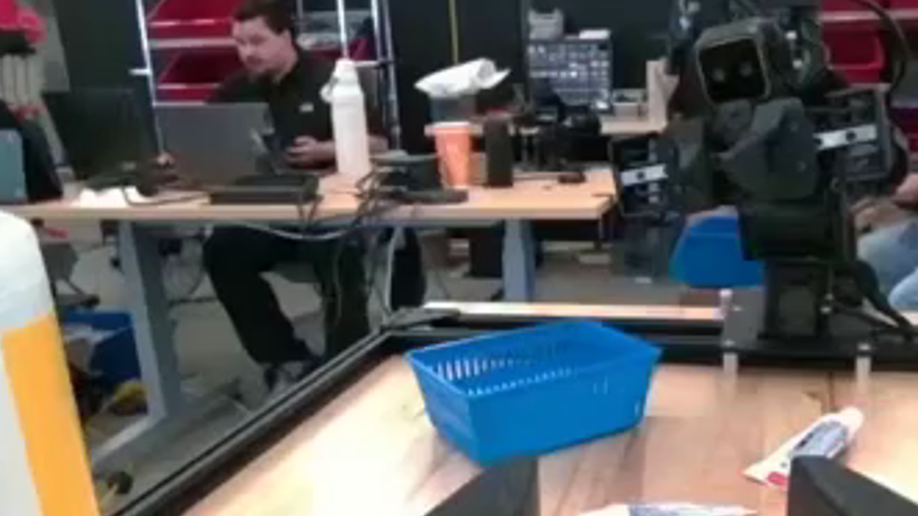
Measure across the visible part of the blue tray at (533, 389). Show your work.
Physical size ≈ 15.9 cm
Edge pixels: (428, 411), (653, 366)
Size in pixels = √((653 − 428)² + (411 − 366)²) = 229 px
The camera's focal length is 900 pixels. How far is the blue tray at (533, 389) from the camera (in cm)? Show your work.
Depth = focal length × physical size ÷ size in pixels = 900 × 15.9 ÷ 229 = 62.5 cm
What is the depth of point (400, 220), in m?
2.14
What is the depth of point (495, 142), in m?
2.34
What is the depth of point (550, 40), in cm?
472.8
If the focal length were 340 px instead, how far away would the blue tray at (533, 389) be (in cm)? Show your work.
Depth = focal length × physical size ÷ size in pixels = 340 × 15.9 ÷ 229 = 23.6 cm
